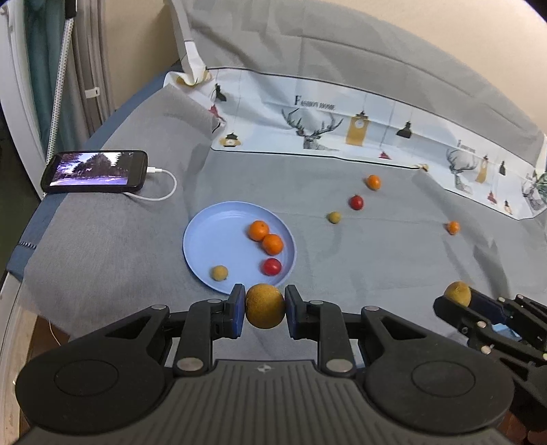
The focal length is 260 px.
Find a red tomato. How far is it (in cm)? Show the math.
Pixel: (271, 266)
Edge pixels: (261, 267), (281, 267)
Size in the image = 281 - 261 = 20 px
Real size ~ 3.5 cm
Distance = focal length * real size / size in the image = 260 * 3.5 / 20 = 45.5 cm
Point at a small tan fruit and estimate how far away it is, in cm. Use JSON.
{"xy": [218, 272], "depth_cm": 39.6}
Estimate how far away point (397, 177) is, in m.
0.676
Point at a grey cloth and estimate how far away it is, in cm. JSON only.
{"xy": [376, 259], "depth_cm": 49.6}
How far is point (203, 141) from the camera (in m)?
0.503
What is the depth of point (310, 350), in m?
0.365
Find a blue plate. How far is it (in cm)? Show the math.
Pixel: (204, 236)
Edge pixels: (183, 255), (292, 236)
Size in the image = sqrt((292 - 183)**2 + (255 - 236)**2) = 111 px
Real size ~ 19.8 cm
Distance = focal length * real size / size in the image = 260 * 19.8 / 111 = 46.4 cm
